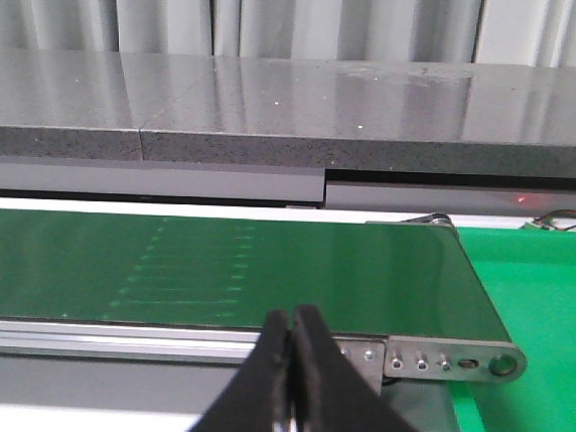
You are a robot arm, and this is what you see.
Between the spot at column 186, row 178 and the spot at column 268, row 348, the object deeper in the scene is the spot at column 186, row 178.
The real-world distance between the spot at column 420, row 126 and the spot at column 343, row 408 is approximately 59.7 cm.
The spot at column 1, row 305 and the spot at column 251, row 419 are 30.6 cm apart.
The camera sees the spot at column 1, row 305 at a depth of 31.9 cm.
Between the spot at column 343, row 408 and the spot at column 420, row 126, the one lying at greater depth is the spot at column 420, row 126.
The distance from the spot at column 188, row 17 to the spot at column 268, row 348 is 118.7 cm.
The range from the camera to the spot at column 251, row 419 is 7.1 cm.
